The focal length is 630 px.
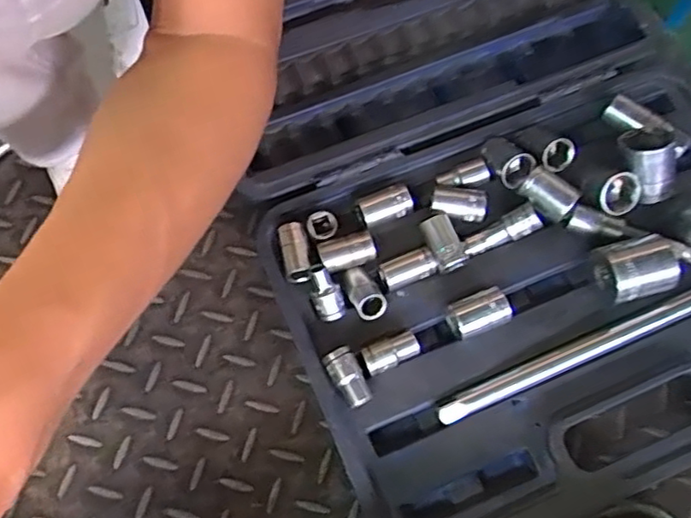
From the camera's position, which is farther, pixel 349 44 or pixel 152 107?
pixel 349 44

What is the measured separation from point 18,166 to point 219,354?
23.0cm

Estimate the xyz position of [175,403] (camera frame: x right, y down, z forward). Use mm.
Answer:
(-121, 103, 450)

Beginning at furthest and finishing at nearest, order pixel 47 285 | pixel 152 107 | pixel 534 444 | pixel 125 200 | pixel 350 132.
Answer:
pixel 350 132, pixel 534 444, pixel 152 107, pixel 125 200, pixel 47 285

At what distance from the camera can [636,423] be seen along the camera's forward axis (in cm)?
44.2

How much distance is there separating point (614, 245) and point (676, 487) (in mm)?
169

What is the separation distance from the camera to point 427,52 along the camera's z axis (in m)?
0.506

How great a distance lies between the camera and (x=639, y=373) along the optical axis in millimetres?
433

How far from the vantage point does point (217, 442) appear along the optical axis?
44.2 cm

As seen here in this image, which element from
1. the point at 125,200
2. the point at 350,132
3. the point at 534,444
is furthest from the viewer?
the point at 350,132

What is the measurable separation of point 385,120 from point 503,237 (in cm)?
13.6

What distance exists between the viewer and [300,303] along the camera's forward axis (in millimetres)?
446

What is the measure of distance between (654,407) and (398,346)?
18.6cm

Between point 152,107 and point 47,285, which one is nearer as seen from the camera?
point 47,285

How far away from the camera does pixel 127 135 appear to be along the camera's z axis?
0.886ft

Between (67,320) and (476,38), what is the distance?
0.440 metres

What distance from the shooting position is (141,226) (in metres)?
0.239

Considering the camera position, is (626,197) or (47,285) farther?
(626,197)

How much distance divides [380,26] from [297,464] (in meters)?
0.359

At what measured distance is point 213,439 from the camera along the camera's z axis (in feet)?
1.453

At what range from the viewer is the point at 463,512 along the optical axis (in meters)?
0.408

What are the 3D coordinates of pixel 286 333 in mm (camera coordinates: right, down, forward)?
(-43, 55, 465)

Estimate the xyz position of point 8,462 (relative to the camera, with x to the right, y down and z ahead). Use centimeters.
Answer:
(-9.8, 5.9, 18.3)
